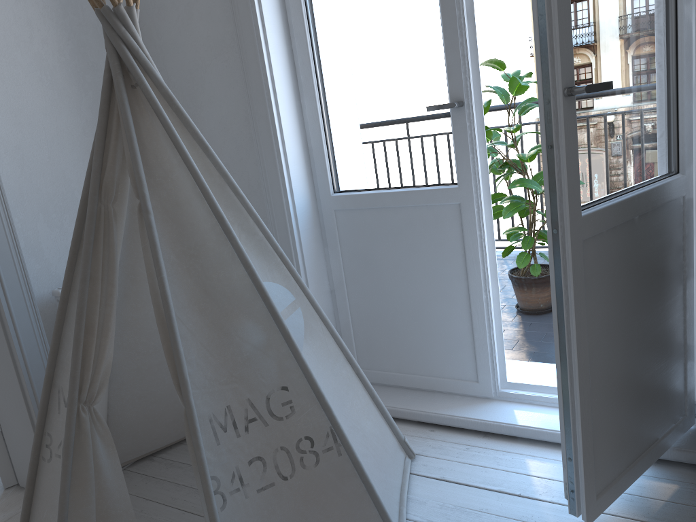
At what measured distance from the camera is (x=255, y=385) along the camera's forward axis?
1480 millimetres

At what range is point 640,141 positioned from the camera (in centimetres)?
145

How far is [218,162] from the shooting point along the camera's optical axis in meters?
1.59

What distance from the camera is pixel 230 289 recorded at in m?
1.50

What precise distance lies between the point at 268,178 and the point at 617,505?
4.92 feet

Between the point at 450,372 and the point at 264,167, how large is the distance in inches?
39.6

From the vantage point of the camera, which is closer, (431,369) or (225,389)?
(225,389)

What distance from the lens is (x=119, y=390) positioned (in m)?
2.00

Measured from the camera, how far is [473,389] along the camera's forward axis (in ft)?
7.12

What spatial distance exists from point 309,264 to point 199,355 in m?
0.89

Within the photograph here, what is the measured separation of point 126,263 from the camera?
5.85 ft

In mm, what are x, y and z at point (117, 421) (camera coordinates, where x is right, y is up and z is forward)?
(-788, -532, 2057)

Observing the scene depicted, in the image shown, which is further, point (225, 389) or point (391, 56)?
point (391, 56)

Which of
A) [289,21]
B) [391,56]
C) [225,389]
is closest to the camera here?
[225,389]

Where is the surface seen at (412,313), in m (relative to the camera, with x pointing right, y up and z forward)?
(0.24, -0.18, 2.22)

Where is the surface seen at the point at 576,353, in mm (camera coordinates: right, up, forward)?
(508, -196, 1343)

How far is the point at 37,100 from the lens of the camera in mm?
2003

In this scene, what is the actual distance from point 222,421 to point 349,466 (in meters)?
0.35

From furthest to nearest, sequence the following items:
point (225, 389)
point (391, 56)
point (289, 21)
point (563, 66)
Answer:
1. point (289, 21)
2. point (391, 56)
3. point (225, 389)
4. point (563, 66)

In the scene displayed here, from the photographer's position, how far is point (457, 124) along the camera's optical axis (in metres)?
1.92

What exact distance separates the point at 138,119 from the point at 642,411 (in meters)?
1.50

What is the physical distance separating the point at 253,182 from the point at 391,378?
0.92 metres

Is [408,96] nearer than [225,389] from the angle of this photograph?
No
